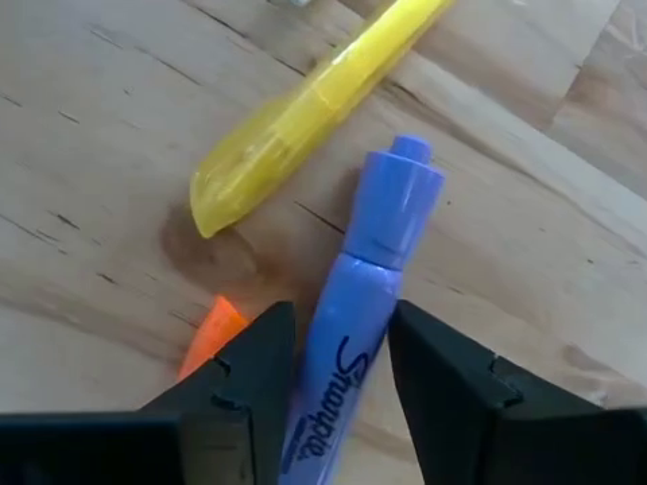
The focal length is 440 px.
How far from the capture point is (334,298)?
89 mm

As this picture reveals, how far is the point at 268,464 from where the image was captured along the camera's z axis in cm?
7.3

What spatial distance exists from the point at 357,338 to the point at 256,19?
0.223ft

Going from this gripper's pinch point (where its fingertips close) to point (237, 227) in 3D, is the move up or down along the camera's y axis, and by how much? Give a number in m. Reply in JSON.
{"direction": "up", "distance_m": 0.022}

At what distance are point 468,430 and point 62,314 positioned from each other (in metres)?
0.08

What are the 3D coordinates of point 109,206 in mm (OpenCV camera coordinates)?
(-44, -7, 88)

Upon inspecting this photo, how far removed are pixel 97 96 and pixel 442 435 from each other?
0.295 feet

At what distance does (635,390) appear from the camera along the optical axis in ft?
0.41

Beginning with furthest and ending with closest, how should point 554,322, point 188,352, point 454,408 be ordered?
point 554,322, point 188,352, point 454,408

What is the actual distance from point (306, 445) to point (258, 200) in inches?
2.07

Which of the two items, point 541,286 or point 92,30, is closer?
point 92,30

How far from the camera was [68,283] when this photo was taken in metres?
0.09

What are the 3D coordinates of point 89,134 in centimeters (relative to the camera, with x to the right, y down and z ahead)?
(-4.7, -2.2, 8.5)

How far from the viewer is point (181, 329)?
0.10 m

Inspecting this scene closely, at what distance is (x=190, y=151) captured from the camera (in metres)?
0.09

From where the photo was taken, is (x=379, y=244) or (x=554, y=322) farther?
(x=554, y=322)

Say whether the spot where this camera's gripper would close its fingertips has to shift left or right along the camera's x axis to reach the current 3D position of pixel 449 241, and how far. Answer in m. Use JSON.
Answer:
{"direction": "right", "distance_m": 0.025}

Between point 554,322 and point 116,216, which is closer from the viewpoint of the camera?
point 116,216

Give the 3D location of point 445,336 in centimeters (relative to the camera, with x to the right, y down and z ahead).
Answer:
(2.3, 1.8, 8.4)

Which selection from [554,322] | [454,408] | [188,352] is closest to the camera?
[454,408]

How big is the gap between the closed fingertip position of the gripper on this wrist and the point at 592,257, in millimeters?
66

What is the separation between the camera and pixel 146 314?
9.3cm

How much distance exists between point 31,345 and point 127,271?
2.5 cm

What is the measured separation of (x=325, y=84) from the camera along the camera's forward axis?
0.288 ft

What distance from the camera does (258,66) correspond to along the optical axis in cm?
9.0

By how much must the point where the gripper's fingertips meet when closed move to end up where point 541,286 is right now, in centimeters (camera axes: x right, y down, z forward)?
(5.0, -0.8, 0.4)

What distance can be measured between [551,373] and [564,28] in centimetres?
8.6
